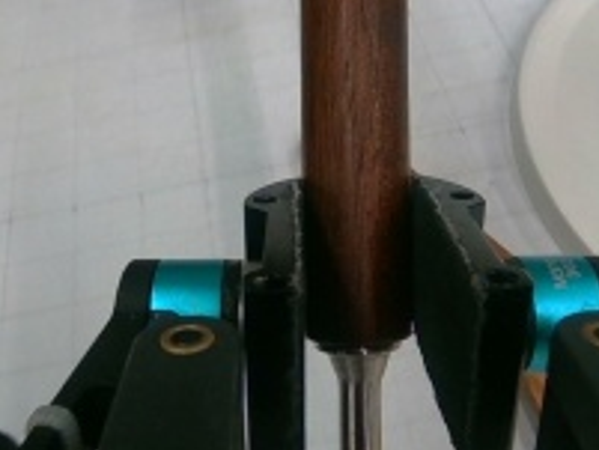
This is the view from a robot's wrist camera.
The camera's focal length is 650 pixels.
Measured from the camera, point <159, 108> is 25.6cm away.
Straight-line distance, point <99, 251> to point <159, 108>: 6.6cm.
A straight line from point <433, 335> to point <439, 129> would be 15.8cm long.
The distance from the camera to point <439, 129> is 23.7cm.
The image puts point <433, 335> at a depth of 9.1cm.
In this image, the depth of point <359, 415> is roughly 10.0cm.
